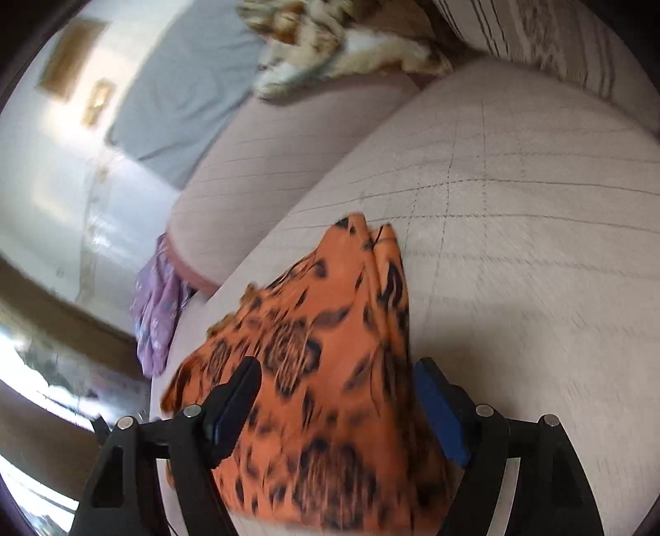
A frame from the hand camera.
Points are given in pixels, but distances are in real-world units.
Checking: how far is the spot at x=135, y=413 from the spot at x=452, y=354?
1.429 m
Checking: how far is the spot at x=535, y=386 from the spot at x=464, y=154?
0.194 m
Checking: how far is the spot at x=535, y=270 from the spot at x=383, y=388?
0.112 m
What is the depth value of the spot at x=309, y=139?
0.379 m
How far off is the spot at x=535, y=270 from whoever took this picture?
0.113 m
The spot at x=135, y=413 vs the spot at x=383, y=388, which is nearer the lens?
the spot at x=383, y=388
